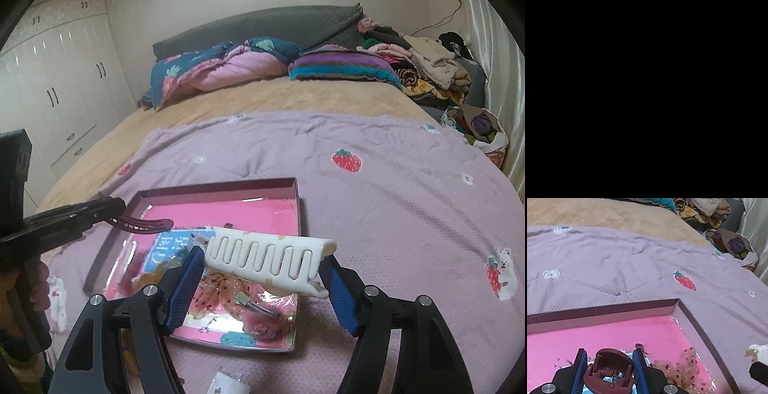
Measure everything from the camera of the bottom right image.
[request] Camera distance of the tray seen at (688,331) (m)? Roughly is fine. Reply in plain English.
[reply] The tray seen at (688,331) appears at a camera distance of 0.32 m.
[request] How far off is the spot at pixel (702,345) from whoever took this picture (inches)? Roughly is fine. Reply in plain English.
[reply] The distance between the lens and the spot at pixel (702,345) is 11 in.
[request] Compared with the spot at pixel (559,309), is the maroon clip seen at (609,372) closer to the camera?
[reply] Yes.
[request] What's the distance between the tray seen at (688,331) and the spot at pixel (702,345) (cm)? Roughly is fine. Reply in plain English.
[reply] The actual distance between the tray seen at (688,331) and the spot at pixel (702,345) is close to 4 cm.
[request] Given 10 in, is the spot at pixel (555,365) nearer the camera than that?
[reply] Yes.
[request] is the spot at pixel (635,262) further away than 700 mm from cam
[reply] No.
